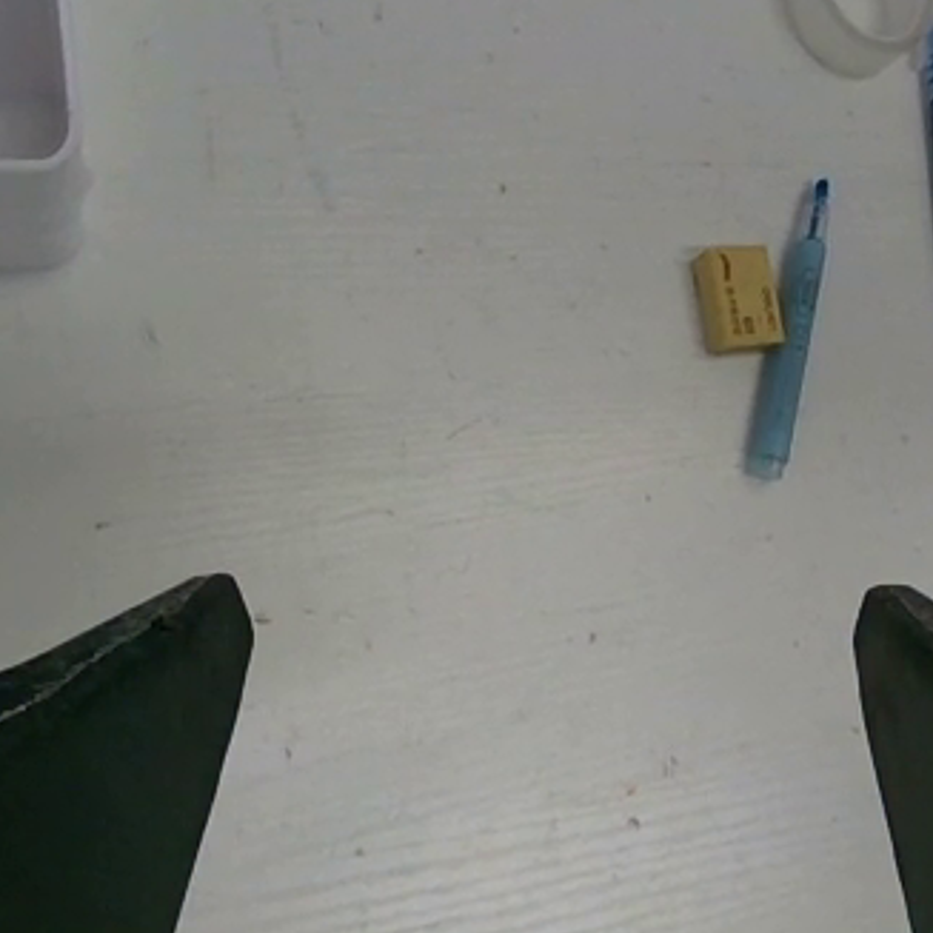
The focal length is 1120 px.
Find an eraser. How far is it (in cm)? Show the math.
Position in the image: (737, 292)
Edges: (729, 249), (746, 350)
Size in the image = √((746 − 729)² + (350 − 249)²) = 102 px
Actual size ≈ 3.3 cm
Depth = focal length × actual size ÷ size in the image = 1120 × 3.3 ÷ 102 = 36.2 cm
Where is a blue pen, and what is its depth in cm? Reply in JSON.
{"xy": [800, 278], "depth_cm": 36.6}
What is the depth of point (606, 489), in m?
0.339
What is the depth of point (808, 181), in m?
0.383
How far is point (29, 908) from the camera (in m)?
0.096
